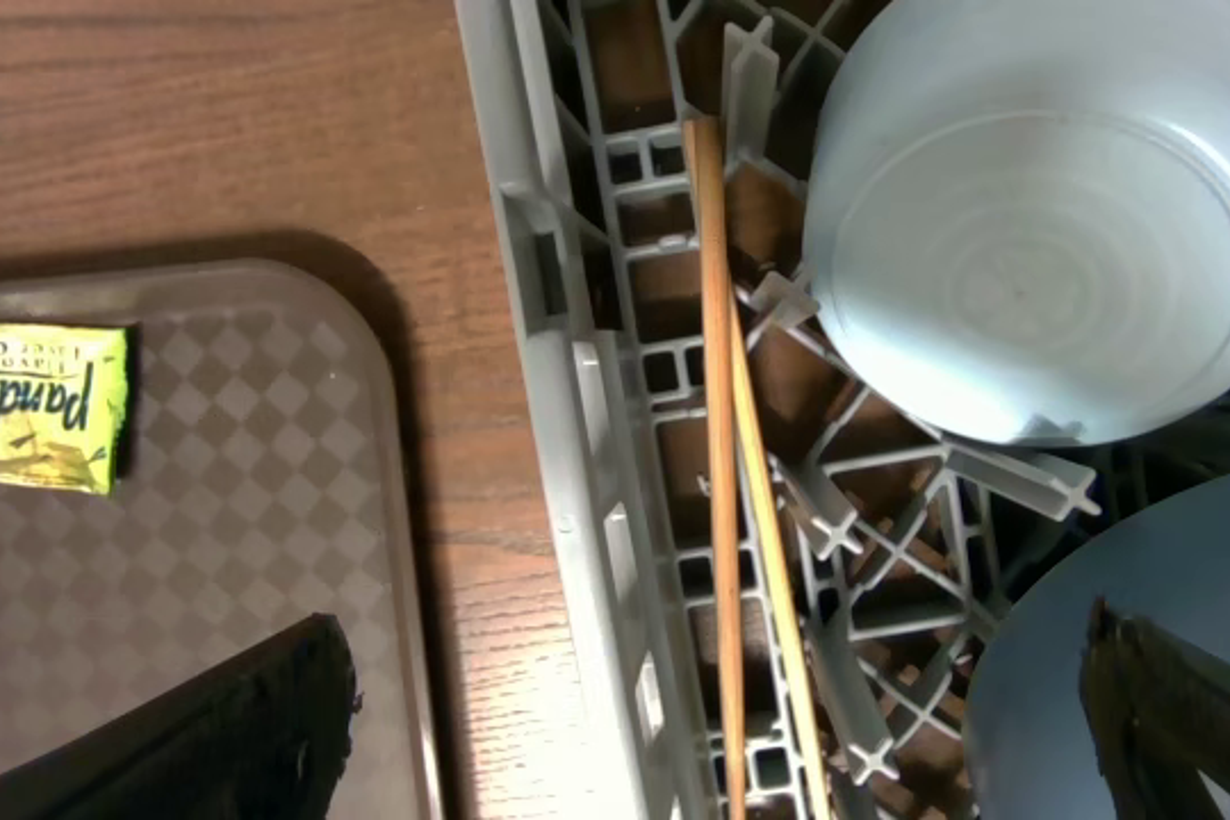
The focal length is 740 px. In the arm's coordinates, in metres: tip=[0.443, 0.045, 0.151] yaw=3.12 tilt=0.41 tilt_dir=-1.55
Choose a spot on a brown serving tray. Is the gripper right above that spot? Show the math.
Brown serving tray: pixel (244, 536)
Where the gripper would land: (711, 513)
Offset right in the picture ~ -0.164 m
Offset up in the picture ~ -0.015 m
Picture right, in the arm's axes = (cos(yaw), sin(yaw)) = (cos(3.12), sin(3.12)) = (-1.000, 0.022)
Picture up, in the arm's axes = (-sin(yaw), cos(yaw)) = (-0.022, -1.000)
Move = offset right * picture right + offset up * picture up = -0.164 * (-1.000, 0.022) + (-0.015) * (-0.022, -1.000) = (0.164, 0.011) m
New position = tip + move = (0.443, 0.045) + (0.164, 0.011) = (0.607, 0.056) m
Length of the move = sqrt(0.164**2 + 0.011**2) = 0.164 m
Lined up (within 0.02 m)? 0.164 >= 0.02, so no
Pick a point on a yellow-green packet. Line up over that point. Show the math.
Yellow-green packet: pixel (53, 367)
Where the gripper would land: (711, 513)
Offset right in the picture ~ -0.224 m
Offset up in the picture ~ 0.043 m
Picture right, in the arm's axes = (cos(yaw), sin(yaw)) = (cos(3.12), sin(3.12)) = (-1.000, 0.022)
Picture up, in the arm's axes = (-sin(yaw), cos(yaw)) = (-0.022, -1.000)
Move = offset right * picture right + offset up * picture up = -0.224 * (-1.000, 0.022) + 0.043 * (-0.022, -1.000) = (0.223, -0.048) m
New position = tip + move = (0.443, 0.045) + (0.223, -0.048) = (0.666, -0.003) m
Length of the move = sqrt(0.223**2 + (-0.048)**2) = 0.228 m
Lined up to begin with (within 0.02 m)? 0.228 >= 0.02, so no
